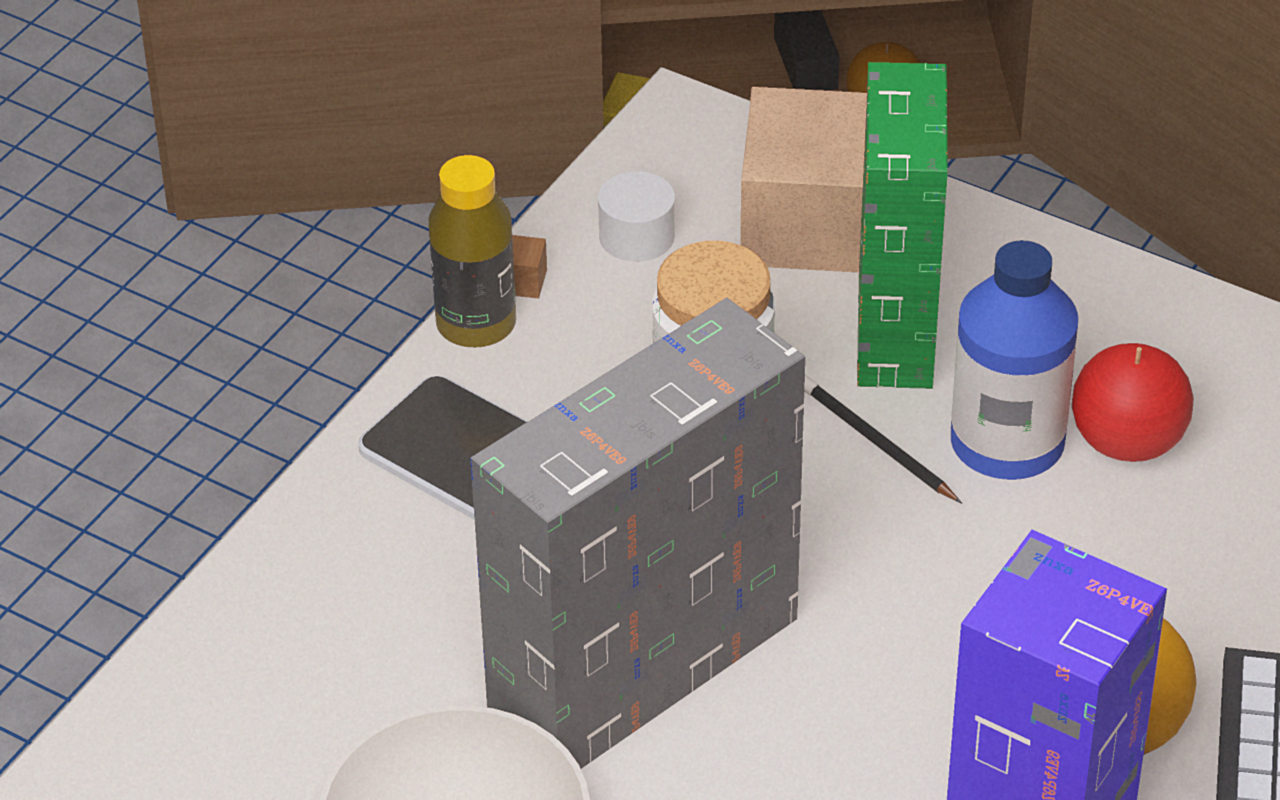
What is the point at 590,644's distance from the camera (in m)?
1.70

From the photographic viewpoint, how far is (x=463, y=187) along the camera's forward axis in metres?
1.91

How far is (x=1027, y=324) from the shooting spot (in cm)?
183.1

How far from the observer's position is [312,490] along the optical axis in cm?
190.0

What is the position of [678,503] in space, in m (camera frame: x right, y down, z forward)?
(0.019, 0.050, 1.686)

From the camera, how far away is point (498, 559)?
1.68 metres

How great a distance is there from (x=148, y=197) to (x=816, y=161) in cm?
159.3

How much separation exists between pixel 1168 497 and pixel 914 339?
0.536 ft

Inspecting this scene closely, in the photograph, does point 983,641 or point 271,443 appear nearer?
point 983,641

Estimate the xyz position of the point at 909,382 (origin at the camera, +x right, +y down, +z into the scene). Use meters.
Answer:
(0.150, -0.010, 1.946)

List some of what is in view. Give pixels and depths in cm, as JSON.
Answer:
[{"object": "bottle", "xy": [1014, 367], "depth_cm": 183.9}]

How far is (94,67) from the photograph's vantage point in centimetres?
360.6

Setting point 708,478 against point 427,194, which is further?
point 427,194

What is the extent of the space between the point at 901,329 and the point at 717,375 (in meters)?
0.26

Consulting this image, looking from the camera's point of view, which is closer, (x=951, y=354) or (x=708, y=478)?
(x=708, y=478)

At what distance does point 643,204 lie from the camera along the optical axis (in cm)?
201.4

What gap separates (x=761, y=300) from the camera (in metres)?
1.84

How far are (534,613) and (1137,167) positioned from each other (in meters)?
1.80
